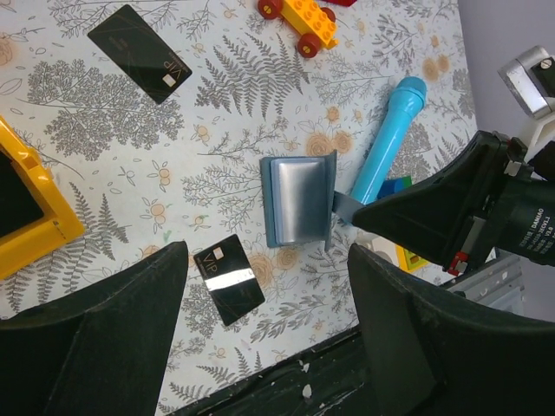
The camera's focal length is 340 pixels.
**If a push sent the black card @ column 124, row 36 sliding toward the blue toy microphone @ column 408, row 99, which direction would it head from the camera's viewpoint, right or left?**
right

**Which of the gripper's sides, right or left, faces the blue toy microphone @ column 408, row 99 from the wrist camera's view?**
right

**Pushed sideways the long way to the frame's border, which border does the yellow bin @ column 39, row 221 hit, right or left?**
right

